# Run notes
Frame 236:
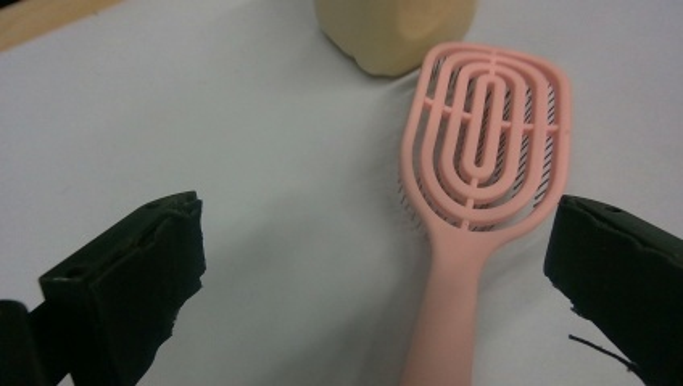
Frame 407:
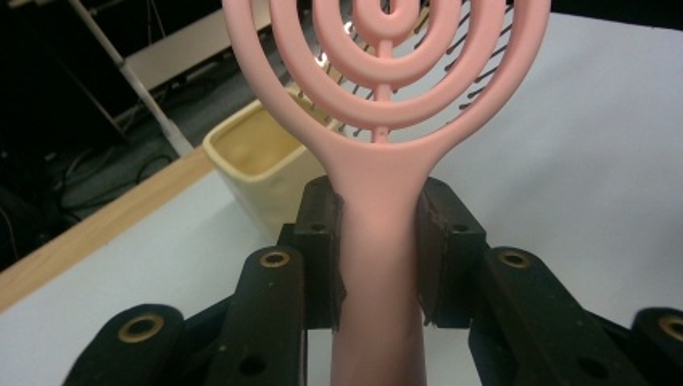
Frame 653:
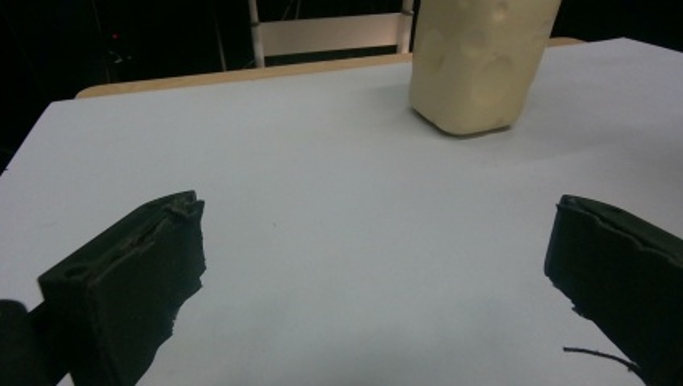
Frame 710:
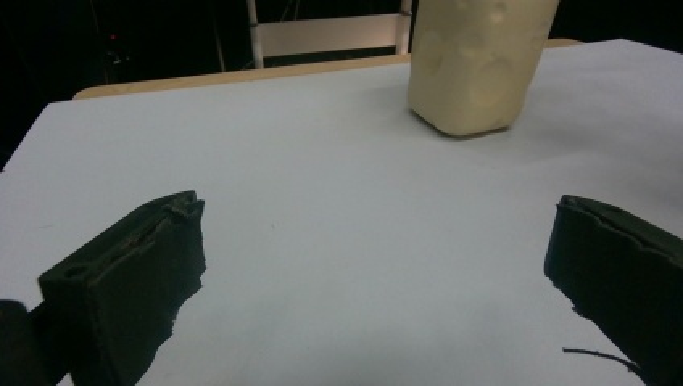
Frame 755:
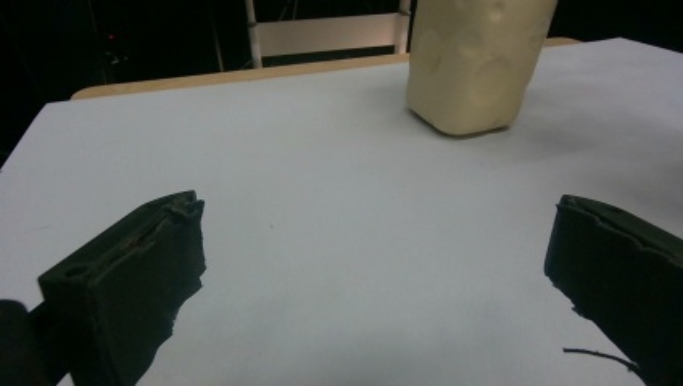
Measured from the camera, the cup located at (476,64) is 26 centimetres away.
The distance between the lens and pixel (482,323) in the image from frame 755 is 16 centimetres.
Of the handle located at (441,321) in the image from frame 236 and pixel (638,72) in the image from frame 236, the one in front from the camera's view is the handle located at (441,321) in the image from frame 236.
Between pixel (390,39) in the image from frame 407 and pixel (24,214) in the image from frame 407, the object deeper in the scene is pixel (24,214) in the image from frame 407.
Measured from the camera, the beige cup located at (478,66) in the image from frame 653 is 26 centimetres away.
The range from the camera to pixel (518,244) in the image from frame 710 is 20 centimetres.
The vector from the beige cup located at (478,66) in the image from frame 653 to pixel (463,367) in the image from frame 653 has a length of 21 centimetres.
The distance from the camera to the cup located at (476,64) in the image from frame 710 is 26 centimetres.
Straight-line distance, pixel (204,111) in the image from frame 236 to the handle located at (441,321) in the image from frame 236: 18 centimetres.
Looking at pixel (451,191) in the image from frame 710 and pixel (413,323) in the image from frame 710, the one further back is pixel (451,191) in the image from frame 710.
